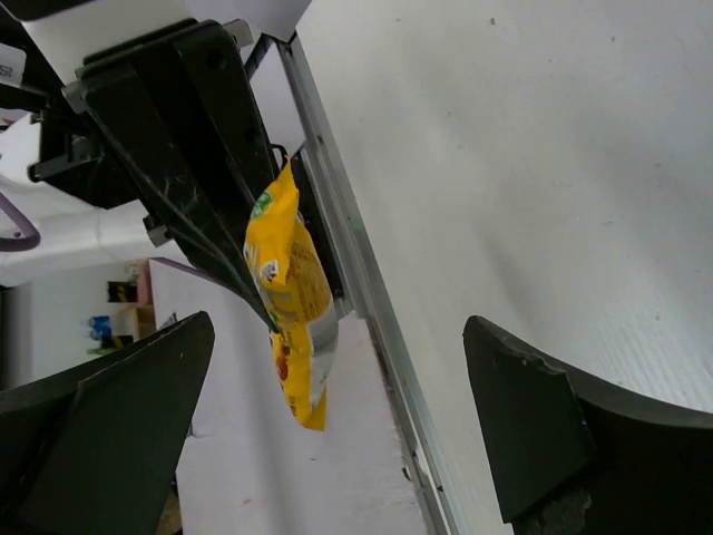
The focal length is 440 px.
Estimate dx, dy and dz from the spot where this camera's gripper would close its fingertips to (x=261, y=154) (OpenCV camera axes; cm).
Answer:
(-3.6, -7.0, 4.4)

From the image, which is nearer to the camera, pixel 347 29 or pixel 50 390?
pixel 50 390

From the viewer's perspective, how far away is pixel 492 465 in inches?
4.72

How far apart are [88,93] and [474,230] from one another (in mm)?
288

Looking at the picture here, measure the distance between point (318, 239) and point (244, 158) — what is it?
13.10 inches

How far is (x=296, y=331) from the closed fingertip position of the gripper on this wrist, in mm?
33

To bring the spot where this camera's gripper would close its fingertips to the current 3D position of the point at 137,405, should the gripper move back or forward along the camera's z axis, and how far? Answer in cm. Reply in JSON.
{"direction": "back", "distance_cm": 5.1}

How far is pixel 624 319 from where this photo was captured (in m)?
0.28

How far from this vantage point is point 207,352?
0.15m

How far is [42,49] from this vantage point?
0.16 metres

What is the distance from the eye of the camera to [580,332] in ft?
0.98

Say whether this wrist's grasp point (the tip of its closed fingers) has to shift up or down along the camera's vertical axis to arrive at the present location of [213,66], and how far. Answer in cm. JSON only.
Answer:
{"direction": "up", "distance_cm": 10.2}

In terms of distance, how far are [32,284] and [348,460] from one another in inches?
80.85

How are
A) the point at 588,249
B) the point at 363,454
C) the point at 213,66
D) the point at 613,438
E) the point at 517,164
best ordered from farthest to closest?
the point at 363,454, the point at 517,164, the point at 588,249, the point at 213,66, the point at 613,438

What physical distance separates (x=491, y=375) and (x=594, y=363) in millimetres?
212

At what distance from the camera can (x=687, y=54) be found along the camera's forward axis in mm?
261

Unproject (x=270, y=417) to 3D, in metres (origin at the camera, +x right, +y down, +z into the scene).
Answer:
(-0.119, 0.196, 0.597)

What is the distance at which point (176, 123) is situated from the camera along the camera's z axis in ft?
0.62

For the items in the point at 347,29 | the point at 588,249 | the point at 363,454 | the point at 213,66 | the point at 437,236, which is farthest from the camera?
the point at 347,29

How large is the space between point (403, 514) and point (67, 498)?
0.39 metres

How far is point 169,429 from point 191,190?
0.10 m

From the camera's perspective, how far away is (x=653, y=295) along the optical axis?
26.7cm

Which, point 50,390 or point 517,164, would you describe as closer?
point 50,390

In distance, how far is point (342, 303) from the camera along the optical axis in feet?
1.62

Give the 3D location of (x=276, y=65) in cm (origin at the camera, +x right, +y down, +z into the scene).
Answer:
(-11.4, -29.7, 61.7)

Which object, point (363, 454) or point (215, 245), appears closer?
point (215, 245)

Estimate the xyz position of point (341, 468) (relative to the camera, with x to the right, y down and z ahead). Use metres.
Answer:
(-0.017, 0.214, 0.477)
